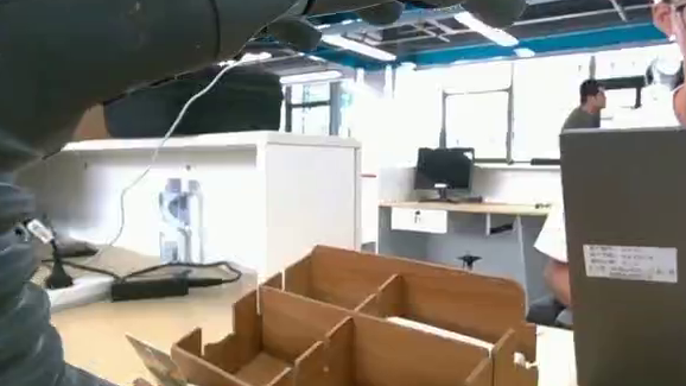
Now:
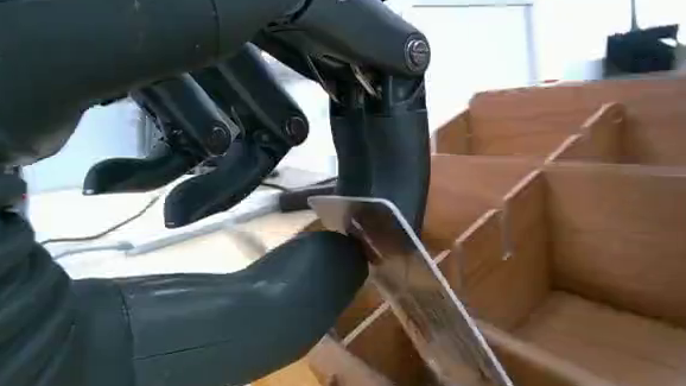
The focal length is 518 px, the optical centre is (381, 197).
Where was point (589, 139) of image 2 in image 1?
[381, 296]
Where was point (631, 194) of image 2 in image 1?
[398, 339]
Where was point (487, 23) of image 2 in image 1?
[322, 157]
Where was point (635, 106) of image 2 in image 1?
[410, 278]
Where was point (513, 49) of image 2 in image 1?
[340, 179]
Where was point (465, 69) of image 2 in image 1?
[301, 193]
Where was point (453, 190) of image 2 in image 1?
[293, 319]
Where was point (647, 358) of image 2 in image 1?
out of view
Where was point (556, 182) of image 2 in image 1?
[359, 324]
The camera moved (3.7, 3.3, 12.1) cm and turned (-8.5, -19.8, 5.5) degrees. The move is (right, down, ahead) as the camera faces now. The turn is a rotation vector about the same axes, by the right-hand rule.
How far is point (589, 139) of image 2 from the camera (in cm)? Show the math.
Match in image 1: (381, 296)
Lens distortion: small
Corrected for the turn = (381, 296) rotated by (8.5, 19.8, -5.5) degrees = (572, 212)
Disparity in y = 212 - 139 = 73 px
Pixels from centre = 212 - 197 = 15 px
Depth = (focal length · move down - pixels from centre · move ahead) / disparity = (518 · 3.3 - 15 · 12.1) / 73 = (1709.4 - 181.5) / 73 = 1527.9 / 73 = 20.9 cm
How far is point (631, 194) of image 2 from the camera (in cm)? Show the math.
Match in image 1: (398, 339)
Lens distortion: small
Corrected for the turn = (398, 339) rotated by (8.5, 19.8, -5.5) degrees = (595, 255)
Disparity in y = 255 - 194 = 61 px
Pixels from centre = 255 - 197 = 58 px
Depth = (focal length · move down - pixels from centre · move ahead) / disparity = (518 · 3.3 - 58 · 12.1) / 61 = (1709.4 - 701.8) / 61 = 1007.6 / 61 = 16.5 cm
